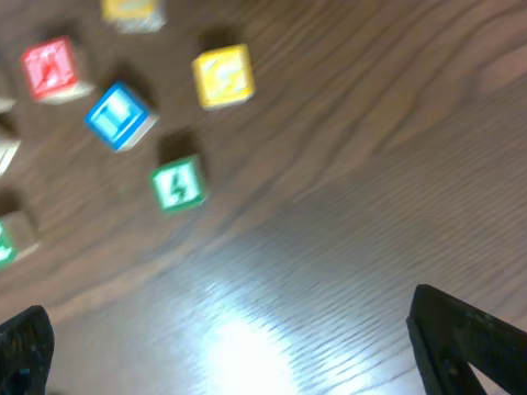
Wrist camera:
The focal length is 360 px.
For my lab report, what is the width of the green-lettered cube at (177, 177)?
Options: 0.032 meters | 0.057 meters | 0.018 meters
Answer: 0.032 meters
